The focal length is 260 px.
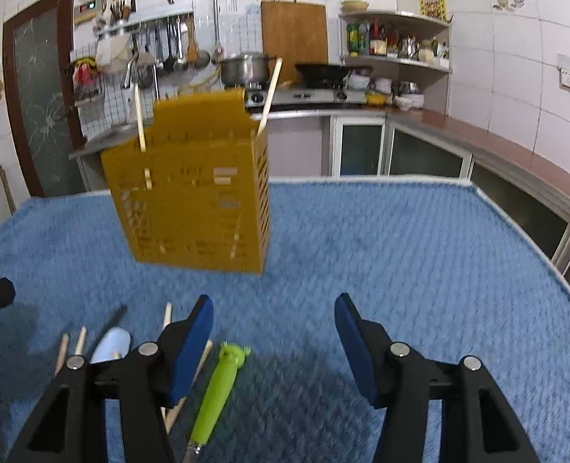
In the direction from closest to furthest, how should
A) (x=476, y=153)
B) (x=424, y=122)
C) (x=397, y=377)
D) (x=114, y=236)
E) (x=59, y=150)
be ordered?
(x=397, y=377)
(x=114, y=236)
(x=476, y=153)
(x=424, y=122)
(x=59, y=150)

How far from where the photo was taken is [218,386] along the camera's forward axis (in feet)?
0.475

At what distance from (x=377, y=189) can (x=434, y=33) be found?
1605 millimetres

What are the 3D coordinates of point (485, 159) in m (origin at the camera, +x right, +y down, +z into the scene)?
(0.708, -0.248, 0.700)

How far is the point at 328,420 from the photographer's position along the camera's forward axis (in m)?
0.136

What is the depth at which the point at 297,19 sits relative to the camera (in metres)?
1.235

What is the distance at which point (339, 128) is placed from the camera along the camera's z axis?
1.148m

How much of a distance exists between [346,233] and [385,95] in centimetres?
145.0

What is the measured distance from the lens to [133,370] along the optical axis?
0.061 meters

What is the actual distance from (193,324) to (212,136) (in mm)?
215

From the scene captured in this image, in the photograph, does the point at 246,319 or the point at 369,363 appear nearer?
the point at 369,363

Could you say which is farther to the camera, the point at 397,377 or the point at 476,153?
the point at 476,153

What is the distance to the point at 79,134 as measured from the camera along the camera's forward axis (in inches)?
47.50

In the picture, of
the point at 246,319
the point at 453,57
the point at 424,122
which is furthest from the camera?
the point at 453,57

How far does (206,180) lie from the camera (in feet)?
0.662

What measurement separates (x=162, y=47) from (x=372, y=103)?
1.235 m

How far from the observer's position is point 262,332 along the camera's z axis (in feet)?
0.648

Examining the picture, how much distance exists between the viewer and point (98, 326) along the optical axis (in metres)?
0.185

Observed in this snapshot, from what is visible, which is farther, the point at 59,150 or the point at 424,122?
the point at 59,150

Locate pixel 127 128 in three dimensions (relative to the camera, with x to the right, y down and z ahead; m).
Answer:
(-0.779, -0.512, 1.060)

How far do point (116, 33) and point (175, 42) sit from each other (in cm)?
37.6

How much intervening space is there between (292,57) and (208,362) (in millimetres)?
1676

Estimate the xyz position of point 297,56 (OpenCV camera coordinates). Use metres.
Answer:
(0.094, -1.088, 1.371)
